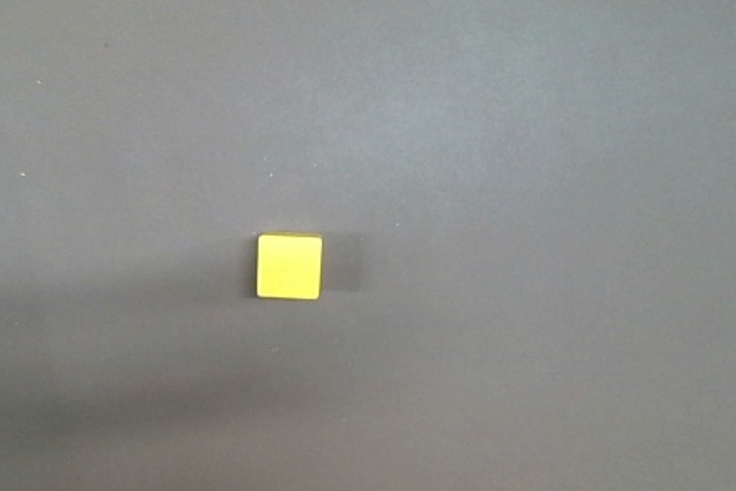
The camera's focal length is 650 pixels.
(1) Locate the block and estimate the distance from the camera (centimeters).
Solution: (291, 264), 52.0 centimetres
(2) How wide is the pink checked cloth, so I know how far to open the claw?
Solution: no pink checked cloth in this image
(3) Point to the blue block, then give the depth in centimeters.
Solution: not in frame
